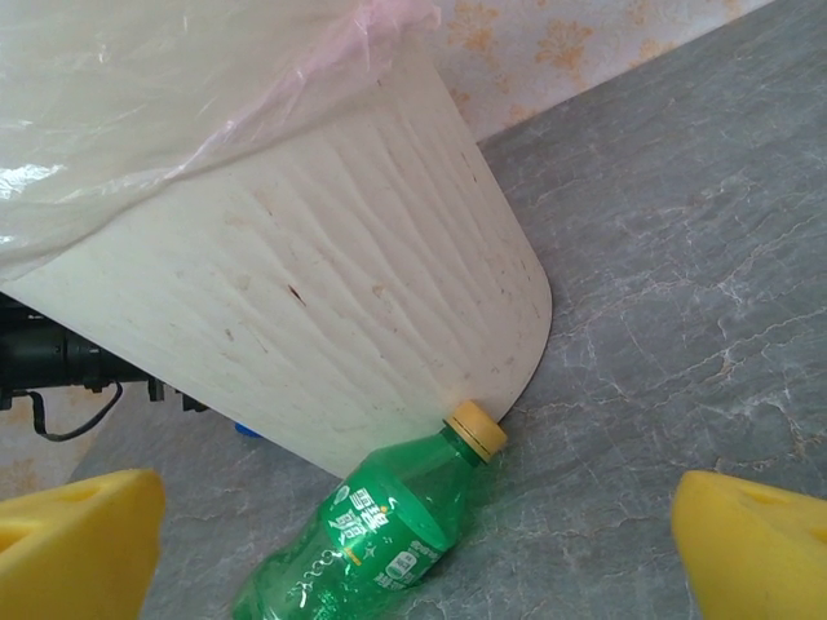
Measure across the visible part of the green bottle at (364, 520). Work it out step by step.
Physical size ≈ 5.7 cm
Endpoints: (334, 490), (420, 576)
Size in the image = sqrt((420 - 334)^2 + (576 - 490)^2) = 122 px
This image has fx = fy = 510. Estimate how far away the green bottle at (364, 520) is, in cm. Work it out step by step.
Depth = focal length * physical size / size in the image = 510 * 5.7 / 122 = 23.8 cm
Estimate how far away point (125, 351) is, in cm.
22.4
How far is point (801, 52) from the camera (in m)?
0.353
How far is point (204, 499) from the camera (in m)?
0.425
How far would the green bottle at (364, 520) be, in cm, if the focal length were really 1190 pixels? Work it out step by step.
Depth = focal length * physical size / size in the image = 1190 * 5.7 / 122 = 55.6 cm
